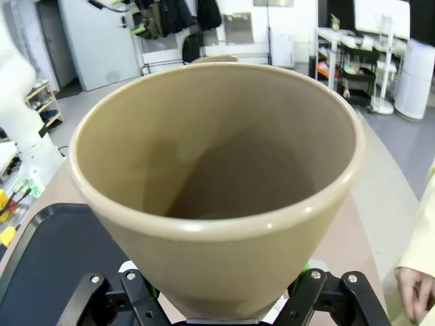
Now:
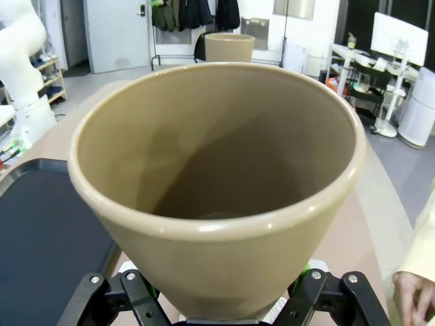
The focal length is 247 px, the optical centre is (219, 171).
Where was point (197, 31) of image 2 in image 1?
[181, 34]
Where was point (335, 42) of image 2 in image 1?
[319, 25]
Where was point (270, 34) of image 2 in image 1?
[254, 27]
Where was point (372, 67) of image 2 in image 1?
[360, 47]
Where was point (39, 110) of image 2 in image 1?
[42, 148]
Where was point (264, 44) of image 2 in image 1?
[249, 37]
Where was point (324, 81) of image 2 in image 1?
[315, 67]
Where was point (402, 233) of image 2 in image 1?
[409, 209]
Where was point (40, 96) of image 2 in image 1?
[42, 136]
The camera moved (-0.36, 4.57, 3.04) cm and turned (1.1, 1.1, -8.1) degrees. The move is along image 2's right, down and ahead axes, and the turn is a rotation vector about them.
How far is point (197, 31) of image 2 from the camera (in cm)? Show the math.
In image 1: (181, 34)
Lens distortion: too large to triangulate
Depth by eye: about 333.2 cm
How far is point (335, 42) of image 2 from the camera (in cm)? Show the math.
In image 1: (319, 25)
Lens distortion: too large to triangulate
Depth by eye: about 315.8 cm
